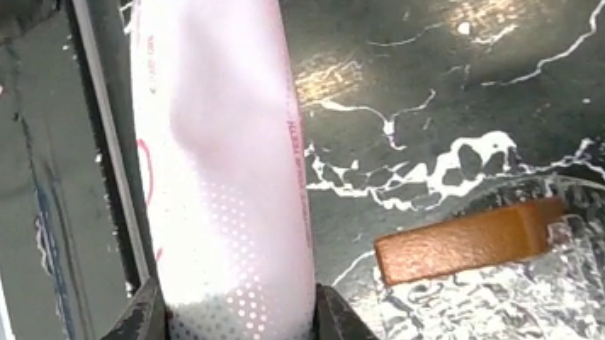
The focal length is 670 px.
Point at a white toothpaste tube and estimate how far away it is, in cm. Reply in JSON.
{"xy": [218, 106], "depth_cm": 12.6}
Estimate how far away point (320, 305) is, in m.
0.13
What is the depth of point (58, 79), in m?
0.45
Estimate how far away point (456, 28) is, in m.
0.31
